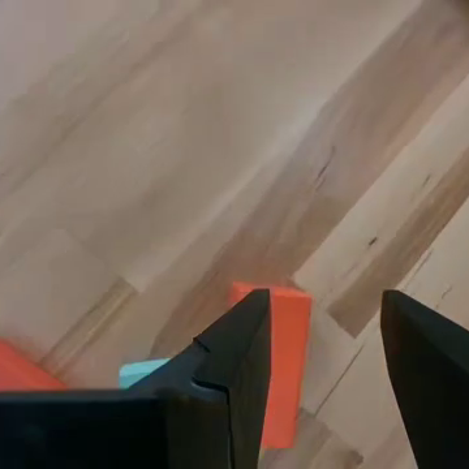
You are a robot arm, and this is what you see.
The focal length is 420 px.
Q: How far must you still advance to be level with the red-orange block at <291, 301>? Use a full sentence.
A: Ignoring sideways offset, the red-orange block at <291, 301> is ahead of the fingertips along the gripper's pointing direction by 5.4cm.
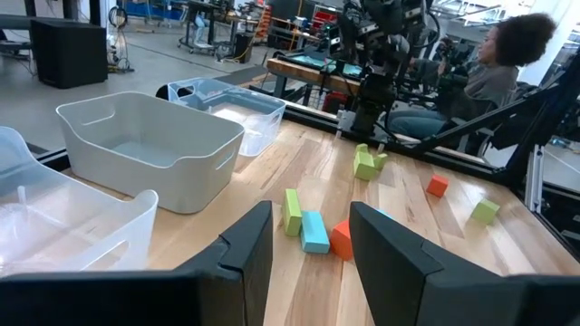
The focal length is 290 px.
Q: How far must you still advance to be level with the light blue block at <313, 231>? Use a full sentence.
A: Ignoring sideways offset, the light blue block at <313, 231> is ahead of the fingertips along the gripper's pointing direction by 20.5cm.
